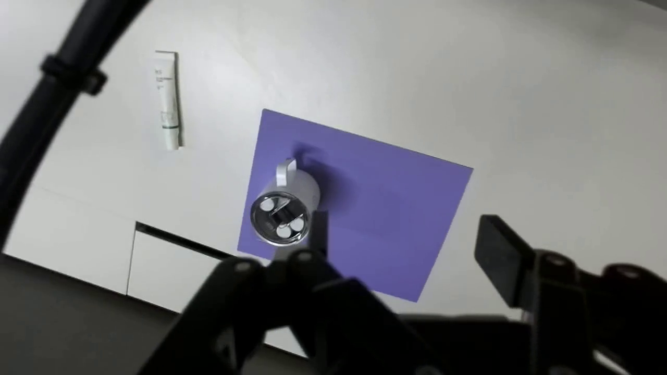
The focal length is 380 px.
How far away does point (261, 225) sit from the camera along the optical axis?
535mm

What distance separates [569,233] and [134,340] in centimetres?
76.3

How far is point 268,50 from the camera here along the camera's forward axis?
53.3 cm

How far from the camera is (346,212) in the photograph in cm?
61.7

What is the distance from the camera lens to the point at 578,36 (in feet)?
1.591

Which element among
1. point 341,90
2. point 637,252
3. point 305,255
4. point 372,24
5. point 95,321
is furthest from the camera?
point 95,321

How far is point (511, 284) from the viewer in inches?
5.34

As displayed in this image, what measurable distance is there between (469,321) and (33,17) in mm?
708

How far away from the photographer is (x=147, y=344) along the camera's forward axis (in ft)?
2.296

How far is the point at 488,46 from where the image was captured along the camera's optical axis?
19.70 inches

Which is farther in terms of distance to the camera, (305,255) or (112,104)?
(112,104)

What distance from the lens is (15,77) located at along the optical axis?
588mm

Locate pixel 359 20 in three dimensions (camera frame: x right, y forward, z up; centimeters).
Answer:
(3.2, 50.5, 22.3)

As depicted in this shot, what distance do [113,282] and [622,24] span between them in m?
0.908

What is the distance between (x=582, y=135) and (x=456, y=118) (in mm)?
174

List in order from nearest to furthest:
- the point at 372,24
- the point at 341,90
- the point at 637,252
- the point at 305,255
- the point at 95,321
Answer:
the point at 305,255 < the point at 372,24 < the point at 341,90 < the point at 637,252 < the point at 95,321

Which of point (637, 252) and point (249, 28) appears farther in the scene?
point (637, 252)

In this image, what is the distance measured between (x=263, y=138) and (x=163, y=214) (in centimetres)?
23.5

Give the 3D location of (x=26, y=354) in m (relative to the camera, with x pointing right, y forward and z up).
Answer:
(-0.497, 0.616, -0.267)

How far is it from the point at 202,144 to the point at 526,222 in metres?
0.516

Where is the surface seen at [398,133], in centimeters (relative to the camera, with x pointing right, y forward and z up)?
(9.3, 55.8, 8.2)

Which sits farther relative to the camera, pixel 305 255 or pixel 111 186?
pixel 111 186

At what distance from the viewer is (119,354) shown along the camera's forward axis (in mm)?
665
